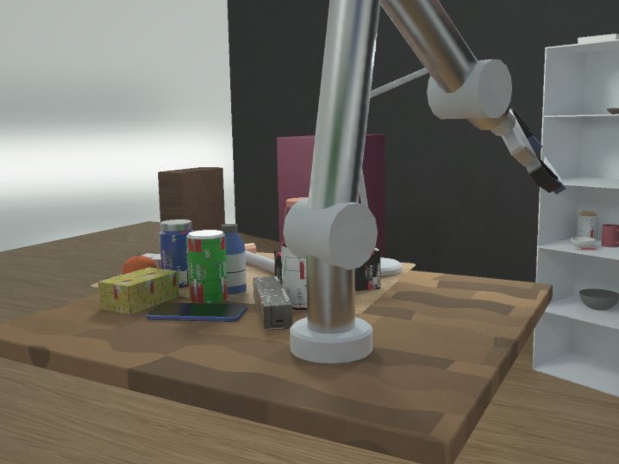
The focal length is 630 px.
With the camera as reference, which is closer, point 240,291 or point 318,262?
point 318,262

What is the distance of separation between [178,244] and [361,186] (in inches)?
14.79

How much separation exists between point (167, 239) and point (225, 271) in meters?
0.160

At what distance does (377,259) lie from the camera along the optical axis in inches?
45.82

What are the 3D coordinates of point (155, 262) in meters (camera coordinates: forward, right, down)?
(1.262, -0.307, 0.062)

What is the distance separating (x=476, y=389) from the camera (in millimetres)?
734

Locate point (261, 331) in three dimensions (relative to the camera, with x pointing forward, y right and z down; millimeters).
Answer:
(948, -72, 149)

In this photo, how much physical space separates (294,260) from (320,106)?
307 mm

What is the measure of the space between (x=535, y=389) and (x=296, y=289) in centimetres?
194.8

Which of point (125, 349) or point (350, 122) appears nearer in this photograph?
point (350, 122)

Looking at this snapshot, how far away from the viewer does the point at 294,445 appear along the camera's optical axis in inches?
87.36

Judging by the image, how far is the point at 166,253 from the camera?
46.96 inches

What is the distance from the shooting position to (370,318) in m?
1.001

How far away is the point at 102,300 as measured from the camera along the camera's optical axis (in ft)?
3.510

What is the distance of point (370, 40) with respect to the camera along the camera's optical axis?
2.622ft

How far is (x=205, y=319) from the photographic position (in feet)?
3.283

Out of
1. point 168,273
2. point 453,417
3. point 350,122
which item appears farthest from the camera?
point 168,273
